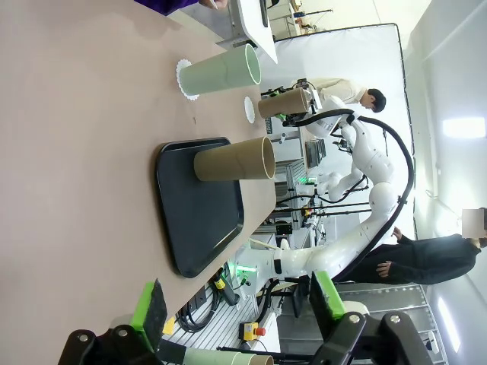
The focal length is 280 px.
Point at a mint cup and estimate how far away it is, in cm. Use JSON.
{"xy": [233, 68], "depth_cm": 50.0}
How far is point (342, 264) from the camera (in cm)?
88.6
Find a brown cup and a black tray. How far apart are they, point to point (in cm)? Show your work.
Brown cup: at (247, 160), depth ≈ 51.9 cm
Black tray: at (202, 212), depth ≈ 59.4 cm
Offset across the image ≈ 14.5 cm
Depth offset = 59.4 - 51.9 = 7.5 cm
Total distance = sqrt(offset across the image^2 + depth offset^2) = sqrt(14.5^2 + 7.5^2) = 16.3 cm
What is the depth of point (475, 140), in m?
2.151
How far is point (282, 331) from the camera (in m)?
3.598
